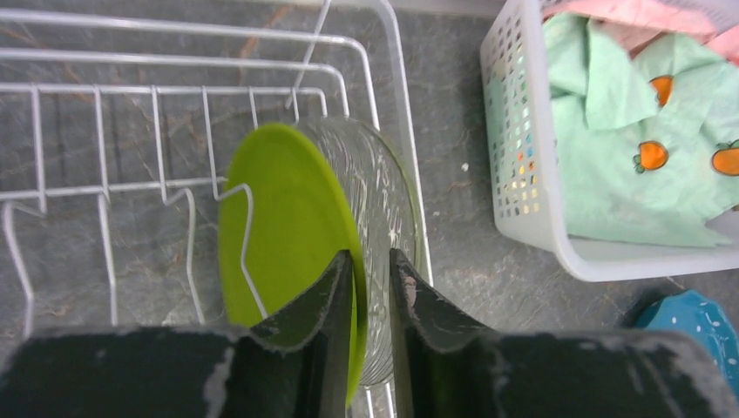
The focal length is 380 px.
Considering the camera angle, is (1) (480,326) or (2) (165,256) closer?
(1) (480,326)

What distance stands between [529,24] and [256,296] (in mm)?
252

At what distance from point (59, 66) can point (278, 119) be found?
13.8 centimetres

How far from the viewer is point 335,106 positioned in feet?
1.01

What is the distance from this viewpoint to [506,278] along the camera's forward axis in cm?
35.4

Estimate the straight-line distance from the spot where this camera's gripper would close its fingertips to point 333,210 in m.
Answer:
0.03

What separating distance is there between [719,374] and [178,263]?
10.72 inches

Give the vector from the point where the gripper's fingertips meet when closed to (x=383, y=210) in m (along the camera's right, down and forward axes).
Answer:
(0.005, -0.019, 0.021)

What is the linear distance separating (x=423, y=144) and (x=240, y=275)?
0.19 meters

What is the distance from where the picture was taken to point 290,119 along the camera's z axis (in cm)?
29.1

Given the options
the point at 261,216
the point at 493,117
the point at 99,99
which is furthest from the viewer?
the point at 493,117

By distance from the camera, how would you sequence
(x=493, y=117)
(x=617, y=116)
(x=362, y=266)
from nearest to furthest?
1. (x=362, y=266)
2. (x=493, y=117)
3. (x=617, y=116)

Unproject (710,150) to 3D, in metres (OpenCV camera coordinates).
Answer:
(0.360, -0.065, 0.401)

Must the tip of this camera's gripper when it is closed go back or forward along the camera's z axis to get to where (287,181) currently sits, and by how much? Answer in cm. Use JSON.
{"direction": "forward", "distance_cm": 3.9}

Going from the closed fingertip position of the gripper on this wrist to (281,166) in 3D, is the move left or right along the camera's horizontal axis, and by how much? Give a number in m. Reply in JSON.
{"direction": "left", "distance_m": 0.045}

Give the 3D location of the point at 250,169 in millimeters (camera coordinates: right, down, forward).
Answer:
(-70, -23, 211)

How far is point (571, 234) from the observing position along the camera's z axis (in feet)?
1.17

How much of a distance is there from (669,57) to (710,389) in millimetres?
472

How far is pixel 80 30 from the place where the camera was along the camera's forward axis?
0.802ft

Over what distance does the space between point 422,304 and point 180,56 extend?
26.5 centimetres

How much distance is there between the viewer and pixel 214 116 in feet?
0.89

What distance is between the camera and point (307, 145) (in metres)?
0.17

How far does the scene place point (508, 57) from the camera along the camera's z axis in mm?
309

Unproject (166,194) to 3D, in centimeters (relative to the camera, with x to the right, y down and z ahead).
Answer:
(-14.0, -1.1, 25.2)

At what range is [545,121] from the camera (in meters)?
0.25

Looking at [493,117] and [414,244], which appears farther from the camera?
[493,117]

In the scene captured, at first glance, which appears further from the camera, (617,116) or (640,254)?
(617,116)
